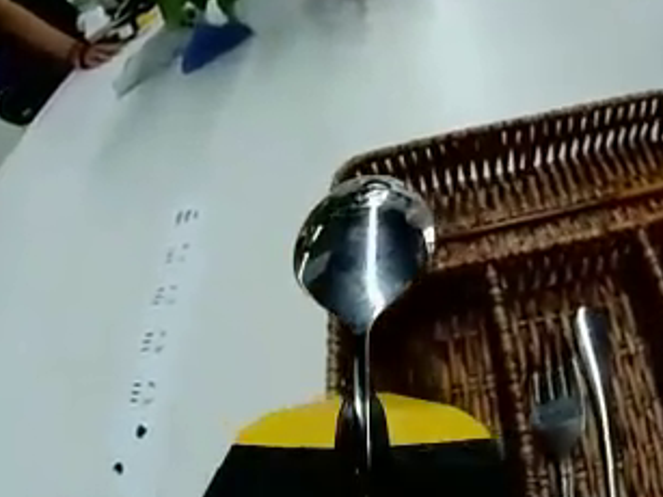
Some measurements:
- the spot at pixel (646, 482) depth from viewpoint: 15.8 centimeters
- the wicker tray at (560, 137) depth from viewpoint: 26.6 centimeters
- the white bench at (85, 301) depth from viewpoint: 38.4 centimeters
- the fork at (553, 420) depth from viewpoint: 18.2 centimeters
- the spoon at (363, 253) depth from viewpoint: 14.6 centimeters
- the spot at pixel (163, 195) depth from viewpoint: 43.9 centimeters
